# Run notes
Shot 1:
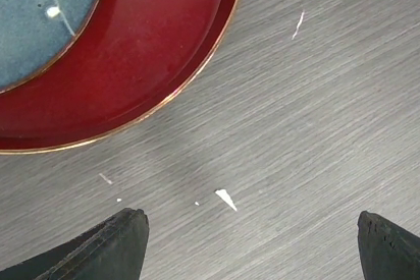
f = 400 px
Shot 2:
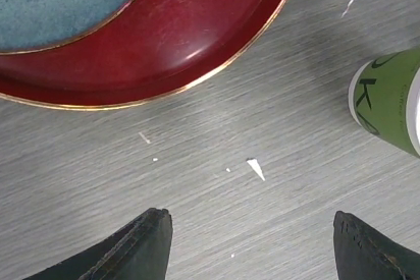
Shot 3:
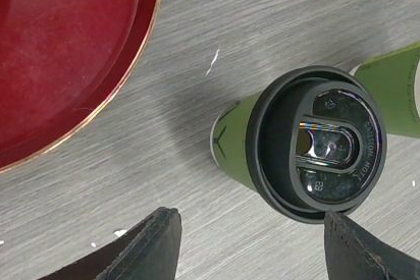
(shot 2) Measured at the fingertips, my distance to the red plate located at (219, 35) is 174 mm.
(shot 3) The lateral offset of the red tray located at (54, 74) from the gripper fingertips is 128 mm to the left.
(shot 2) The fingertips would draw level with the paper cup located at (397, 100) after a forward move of 105 mm.
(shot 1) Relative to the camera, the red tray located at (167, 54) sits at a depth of 285 mm.
